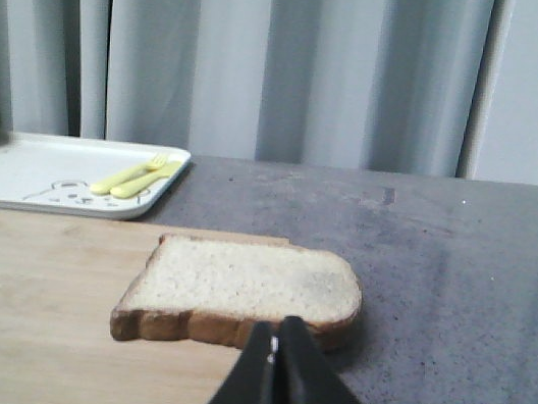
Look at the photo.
Is the bread located at (202, 290) beyond where the jaws end up after a 30 cm advance along their pointing direction? (Y/N)

N

What's the horizontal offset of the bread located at (202, 290) from the tool tip in this view? Use cm.

4.6 cm to the left, more or less.

